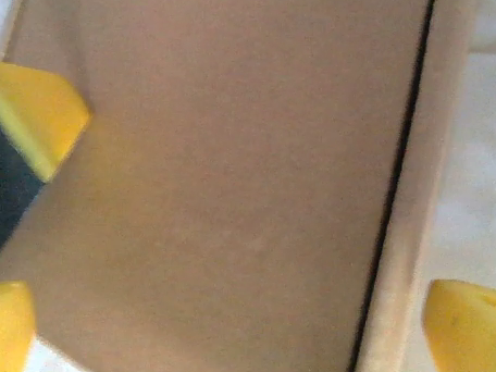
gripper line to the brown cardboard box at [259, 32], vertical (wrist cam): Up by 0.05 metres.
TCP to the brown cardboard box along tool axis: 0.03 metres.
